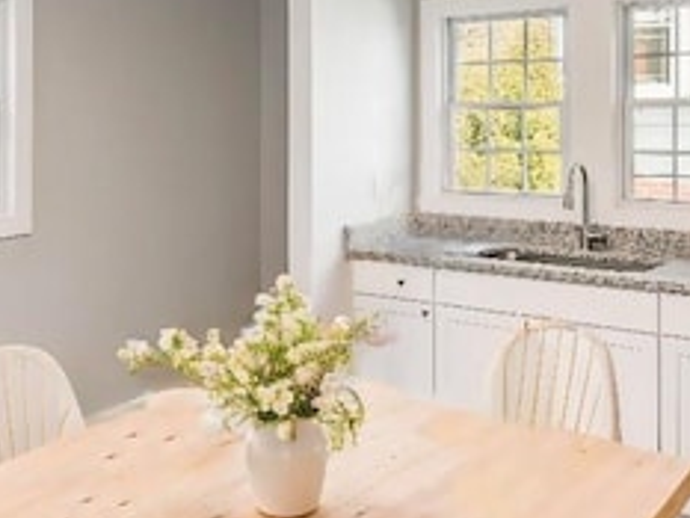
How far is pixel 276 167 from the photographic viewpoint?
5.06 m

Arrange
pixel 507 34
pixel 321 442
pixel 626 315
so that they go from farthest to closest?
1. pixel 507 34
2. pixel 626 315
3. pixel 321 442

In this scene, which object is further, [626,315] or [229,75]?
[229,75]

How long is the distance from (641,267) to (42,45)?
8.85ft

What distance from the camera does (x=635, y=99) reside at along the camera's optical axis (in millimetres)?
3880

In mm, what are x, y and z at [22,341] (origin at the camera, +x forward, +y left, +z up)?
(3821, 1393, -336)

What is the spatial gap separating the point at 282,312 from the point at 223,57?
326 cm

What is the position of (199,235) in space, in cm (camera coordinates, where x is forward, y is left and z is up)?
(470, 78, 15)

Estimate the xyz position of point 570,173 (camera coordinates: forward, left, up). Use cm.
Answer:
(400, -103, 41)

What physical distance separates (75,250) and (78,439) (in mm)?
2025

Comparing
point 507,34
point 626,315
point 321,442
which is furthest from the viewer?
point 507,34

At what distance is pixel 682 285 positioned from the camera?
317cm

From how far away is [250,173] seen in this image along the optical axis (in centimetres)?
502

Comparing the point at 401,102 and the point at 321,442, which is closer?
the point at 321,442

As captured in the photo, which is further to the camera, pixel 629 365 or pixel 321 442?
pixel 629 365

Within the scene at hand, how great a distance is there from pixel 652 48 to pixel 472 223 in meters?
1.17

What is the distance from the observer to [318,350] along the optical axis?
66.5 inches

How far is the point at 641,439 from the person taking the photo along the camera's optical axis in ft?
11.1

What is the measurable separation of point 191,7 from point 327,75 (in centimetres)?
116

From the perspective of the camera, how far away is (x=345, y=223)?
13.0 feet

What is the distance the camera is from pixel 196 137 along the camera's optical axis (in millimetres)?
4600

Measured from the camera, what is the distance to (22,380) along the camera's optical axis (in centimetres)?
236

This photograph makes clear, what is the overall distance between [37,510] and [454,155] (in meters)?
3.06
